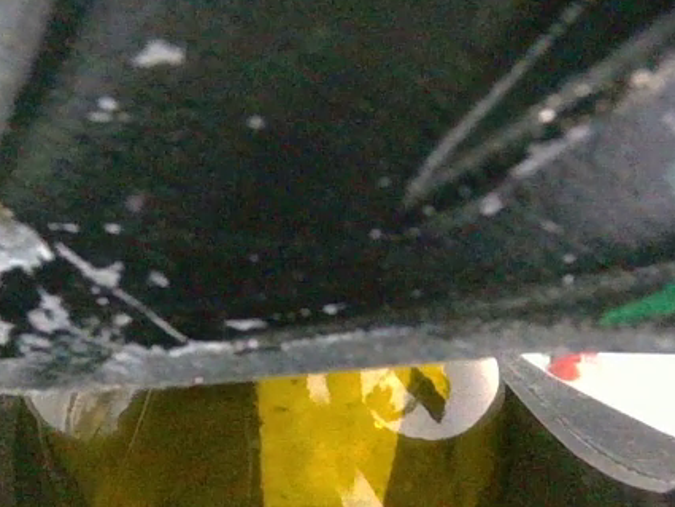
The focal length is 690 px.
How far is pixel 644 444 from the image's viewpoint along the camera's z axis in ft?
0.269

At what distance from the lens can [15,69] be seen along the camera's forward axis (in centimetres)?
4.2

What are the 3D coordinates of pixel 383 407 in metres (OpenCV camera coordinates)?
(0.006, 0.021, 0.093)

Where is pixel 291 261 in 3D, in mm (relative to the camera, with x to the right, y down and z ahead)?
(-4, 1, 54)

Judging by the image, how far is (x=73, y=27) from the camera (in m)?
0.040

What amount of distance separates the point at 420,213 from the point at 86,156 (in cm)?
2.4

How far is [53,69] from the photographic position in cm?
4.2

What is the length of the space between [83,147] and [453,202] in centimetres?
2.6

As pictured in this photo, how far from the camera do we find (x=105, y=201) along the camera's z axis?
0.050 m

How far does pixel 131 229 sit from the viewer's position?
0.052 m

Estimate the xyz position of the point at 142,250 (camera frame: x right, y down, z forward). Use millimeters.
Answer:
(-15, 0, 54)

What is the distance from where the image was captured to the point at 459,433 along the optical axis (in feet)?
0.313

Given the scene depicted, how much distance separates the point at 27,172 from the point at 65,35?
12mm

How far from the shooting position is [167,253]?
0.177 ft

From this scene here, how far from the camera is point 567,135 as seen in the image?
4.5cm
